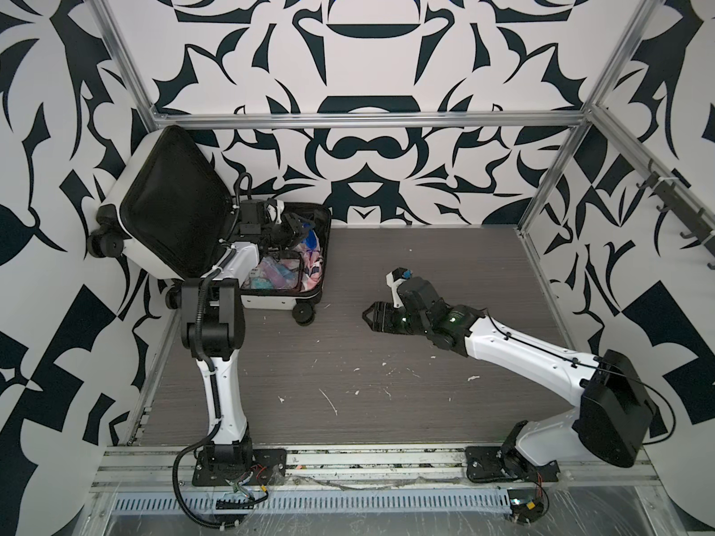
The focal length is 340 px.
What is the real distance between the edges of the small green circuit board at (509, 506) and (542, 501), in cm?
6.8
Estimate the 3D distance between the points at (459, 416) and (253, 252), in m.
0.631
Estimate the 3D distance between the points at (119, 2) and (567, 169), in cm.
127.3
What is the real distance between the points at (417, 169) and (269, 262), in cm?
56.5
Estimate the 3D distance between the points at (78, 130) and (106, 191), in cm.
13.7
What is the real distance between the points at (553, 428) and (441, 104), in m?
0.818
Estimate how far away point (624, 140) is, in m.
0.804
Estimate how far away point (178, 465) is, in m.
0.692
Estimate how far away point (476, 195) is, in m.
1.186
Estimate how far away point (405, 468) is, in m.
0.759
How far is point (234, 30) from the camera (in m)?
0.803
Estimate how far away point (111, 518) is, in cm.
70.1
